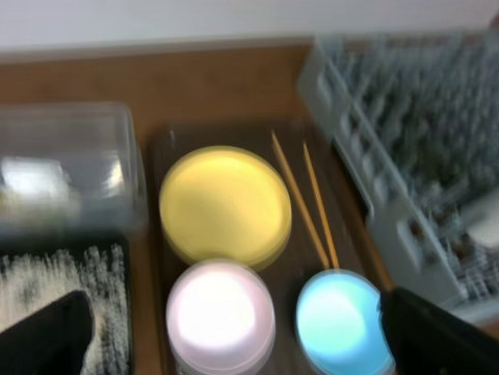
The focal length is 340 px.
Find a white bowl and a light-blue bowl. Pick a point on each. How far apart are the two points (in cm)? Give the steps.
White bowl: at (221, 319), depth ~ 40.8 cm
Light-blue bowl: at (339, 327), depth ~ 42.6 cm
Offset across the image ~ 14.9 cm
Depth offset = 42.6 - 40.8 = 1.8 cm
Total distance = sqrt(offset across the image**2 + depth offset**2) = sqrt(14.9**2 + 1.8**2) = 15.0 cm
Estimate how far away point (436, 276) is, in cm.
40.6
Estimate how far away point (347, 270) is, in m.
0.468
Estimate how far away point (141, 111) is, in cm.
56.4
